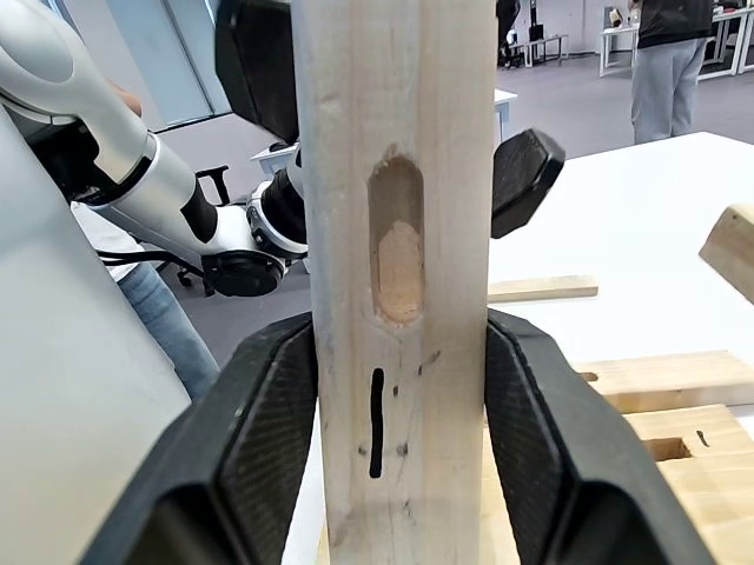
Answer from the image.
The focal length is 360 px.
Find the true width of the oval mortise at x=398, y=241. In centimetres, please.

1.1 cm

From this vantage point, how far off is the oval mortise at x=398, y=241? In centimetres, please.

7.2 cm

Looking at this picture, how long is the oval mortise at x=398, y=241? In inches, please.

1.3 in

